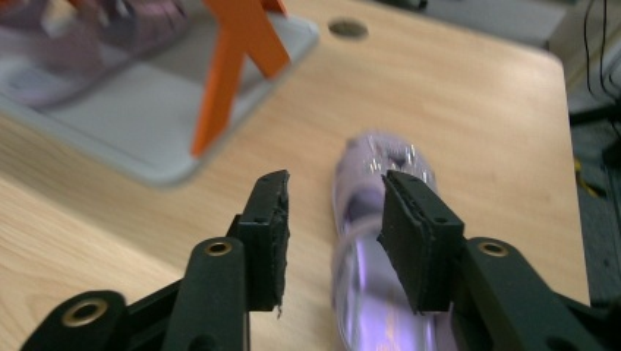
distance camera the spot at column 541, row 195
roughly 0.249 m
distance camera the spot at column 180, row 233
roughly 0.203 m
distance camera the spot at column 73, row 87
roughly 0.249 m
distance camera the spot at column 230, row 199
roughly 0.223 m
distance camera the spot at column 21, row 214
roughly 0.202 m
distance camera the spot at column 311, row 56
roughly 0.341 m
